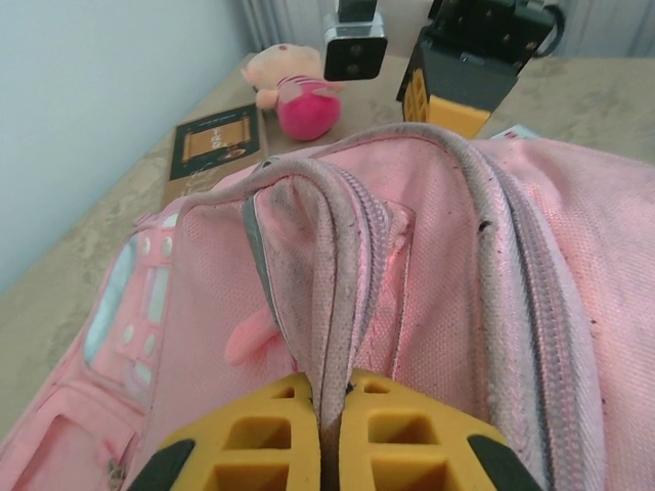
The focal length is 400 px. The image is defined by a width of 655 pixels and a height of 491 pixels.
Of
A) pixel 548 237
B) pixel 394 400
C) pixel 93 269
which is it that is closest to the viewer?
pixel 394 400

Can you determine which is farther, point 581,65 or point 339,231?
point 581,65

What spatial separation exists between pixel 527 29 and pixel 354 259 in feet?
0.719

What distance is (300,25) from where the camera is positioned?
79.6cm

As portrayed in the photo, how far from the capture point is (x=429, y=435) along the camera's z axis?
65 millimetres

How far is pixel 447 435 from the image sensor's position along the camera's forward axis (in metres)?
0.063

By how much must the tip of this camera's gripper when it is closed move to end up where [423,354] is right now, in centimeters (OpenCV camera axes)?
(2.4, -0.7, 0.4)

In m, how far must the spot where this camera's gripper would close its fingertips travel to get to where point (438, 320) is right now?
0.032

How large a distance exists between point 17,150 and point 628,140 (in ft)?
2.465

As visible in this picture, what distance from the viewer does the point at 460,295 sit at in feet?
0.319

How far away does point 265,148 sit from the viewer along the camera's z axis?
21.47 inches

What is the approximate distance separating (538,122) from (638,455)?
19.91 inches

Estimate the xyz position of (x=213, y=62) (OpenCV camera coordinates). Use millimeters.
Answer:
(-223, -365, 804)

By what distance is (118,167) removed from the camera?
2.128 ft

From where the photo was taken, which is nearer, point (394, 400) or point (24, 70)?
point (394, 400)

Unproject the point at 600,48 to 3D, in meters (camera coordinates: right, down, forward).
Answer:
(0.438, -0.307, 0.624)

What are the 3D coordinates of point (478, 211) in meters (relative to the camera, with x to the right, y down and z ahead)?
(0.038, -0.008, 0.098)

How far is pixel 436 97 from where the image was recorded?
8.84 inches

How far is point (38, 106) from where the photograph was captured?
1.714 ft

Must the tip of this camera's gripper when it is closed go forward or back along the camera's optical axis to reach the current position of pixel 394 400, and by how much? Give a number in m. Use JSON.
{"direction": "back", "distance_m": 0.019}

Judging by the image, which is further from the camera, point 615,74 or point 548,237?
point 615,74

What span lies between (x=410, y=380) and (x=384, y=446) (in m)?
0.038

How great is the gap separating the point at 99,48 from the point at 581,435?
711 mm

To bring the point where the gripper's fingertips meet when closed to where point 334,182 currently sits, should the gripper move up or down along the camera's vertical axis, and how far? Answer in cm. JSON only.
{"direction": "up", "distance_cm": 4.8}

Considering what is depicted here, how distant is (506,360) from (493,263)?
21 millimetres

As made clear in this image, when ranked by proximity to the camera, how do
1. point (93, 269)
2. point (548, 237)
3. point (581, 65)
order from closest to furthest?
point (548, 237) → point (93, 269) → point (581, 65)

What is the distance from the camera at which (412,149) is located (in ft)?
0.415
